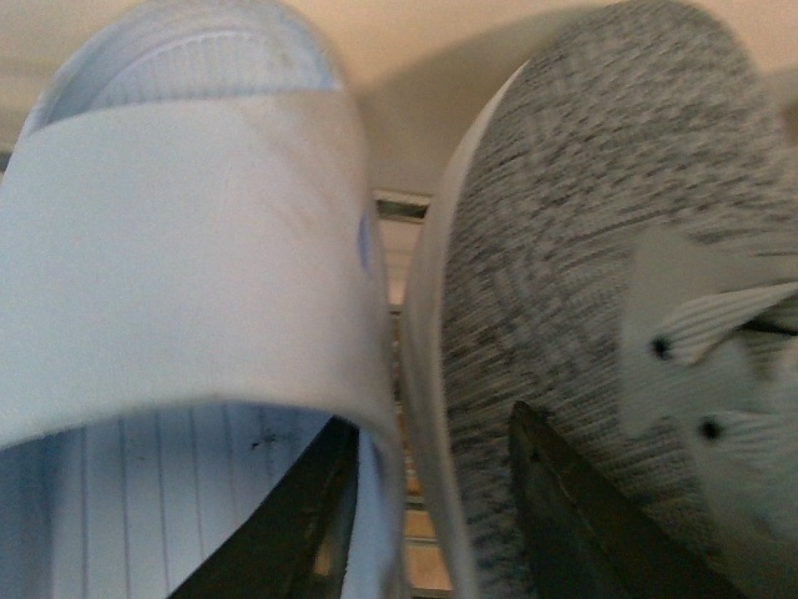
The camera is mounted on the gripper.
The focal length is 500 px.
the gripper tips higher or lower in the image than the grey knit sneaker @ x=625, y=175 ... Lower.
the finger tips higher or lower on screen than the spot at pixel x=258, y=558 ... Higher.
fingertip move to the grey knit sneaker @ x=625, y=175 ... Right: 39mm, up: 42mm, forward: 28mm.
